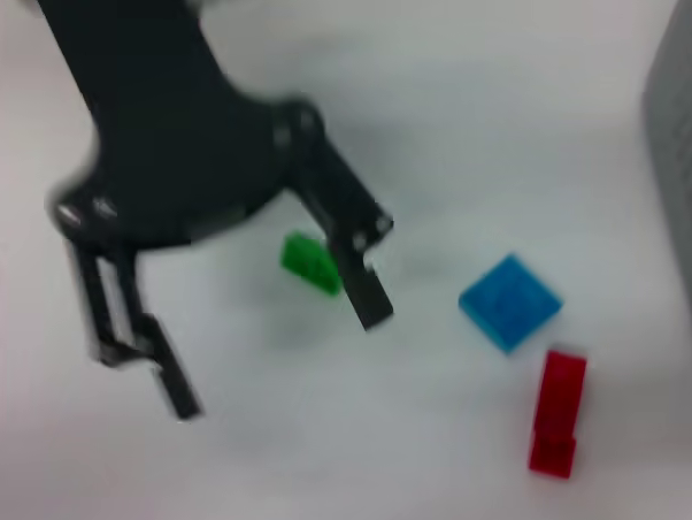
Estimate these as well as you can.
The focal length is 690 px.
The depth of the surface at [584, 132] is 34.4 centimetres.
In camera coordinates, the surface at [487, 150] has a depth of 34.5 centimetres.
The distance from the camera to the surface at [352, 28] is 38.3 centimetres.
Given the surface at [620, 227] and the surface at [220, 124], the farther one from the lens is the surface at [620, 227].
Judging by eye, the surface at [43, 207] is 35.5 centimetres from the camera.
The surface at [384, 182] is at a depth of 34.3 centimetres.
